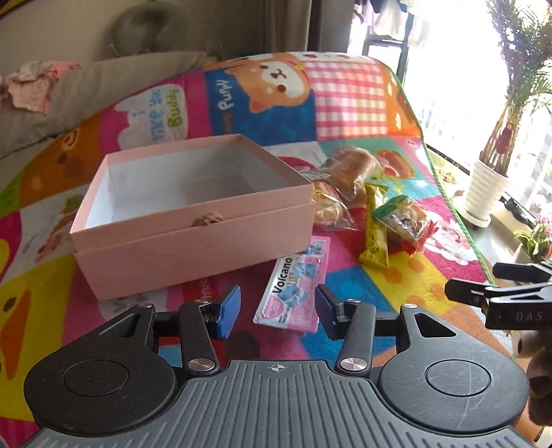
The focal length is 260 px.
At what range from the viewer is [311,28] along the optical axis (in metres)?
0.66

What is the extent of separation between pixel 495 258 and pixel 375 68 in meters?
1.31

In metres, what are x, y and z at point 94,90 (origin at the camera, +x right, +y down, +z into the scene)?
(-0.709, -0.533, 0.699)

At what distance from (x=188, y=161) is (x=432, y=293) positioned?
345mm

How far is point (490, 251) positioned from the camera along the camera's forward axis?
1124mm

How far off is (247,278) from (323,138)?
35.4 cm

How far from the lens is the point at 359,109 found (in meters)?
0.49

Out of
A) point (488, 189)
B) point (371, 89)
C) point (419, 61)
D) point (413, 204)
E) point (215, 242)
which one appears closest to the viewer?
point (215, 242)

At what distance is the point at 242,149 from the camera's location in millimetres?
345

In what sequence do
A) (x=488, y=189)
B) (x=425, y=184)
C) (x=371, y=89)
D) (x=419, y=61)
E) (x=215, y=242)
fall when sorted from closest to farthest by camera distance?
(x=215, y=242), (x=425, y=184), (x=371, y=89), (x=488, y=189), (x=419, y=61)

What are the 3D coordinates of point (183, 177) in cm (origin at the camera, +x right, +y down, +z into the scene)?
(-13.0, -7.0, 33.3)

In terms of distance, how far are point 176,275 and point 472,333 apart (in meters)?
0.29

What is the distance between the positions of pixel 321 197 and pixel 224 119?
0.24 meters

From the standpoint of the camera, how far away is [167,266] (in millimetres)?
184

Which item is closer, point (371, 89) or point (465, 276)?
point (465, 276)

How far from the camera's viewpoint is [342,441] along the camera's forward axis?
0.04 m

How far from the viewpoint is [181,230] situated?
0.570 ft

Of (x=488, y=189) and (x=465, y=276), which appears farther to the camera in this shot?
(x=488, y=189)

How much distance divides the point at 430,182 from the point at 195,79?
500 mm

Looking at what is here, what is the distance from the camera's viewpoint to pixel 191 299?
20.4 centimetres

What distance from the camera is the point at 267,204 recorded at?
0.652ft

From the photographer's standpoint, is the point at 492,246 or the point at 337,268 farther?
the point at 492,246

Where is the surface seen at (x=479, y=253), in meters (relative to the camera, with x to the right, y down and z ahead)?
(0.309, 0.040, 0.304)
